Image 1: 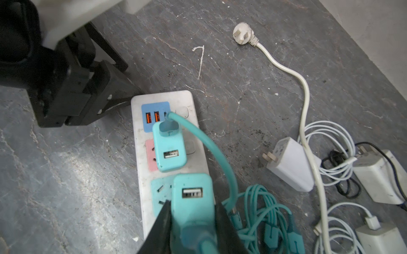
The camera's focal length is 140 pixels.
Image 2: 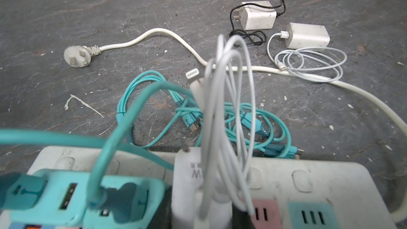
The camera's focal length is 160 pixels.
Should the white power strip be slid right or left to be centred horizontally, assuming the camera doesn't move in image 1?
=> Right
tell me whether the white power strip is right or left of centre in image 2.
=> Right
